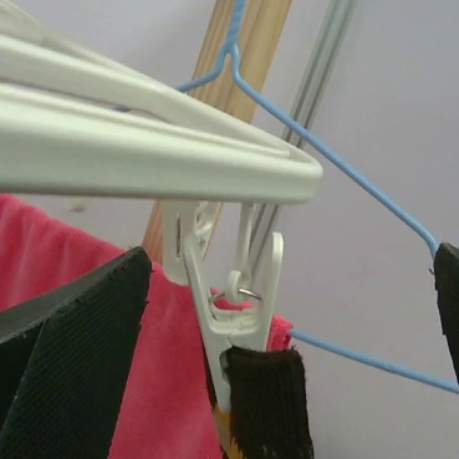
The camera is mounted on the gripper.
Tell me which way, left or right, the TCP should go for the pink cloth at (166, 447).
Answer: Left
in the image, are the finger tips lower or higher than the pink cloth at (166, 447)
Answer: Higher
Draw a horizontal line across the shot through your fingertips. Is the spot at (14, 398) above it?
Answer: No
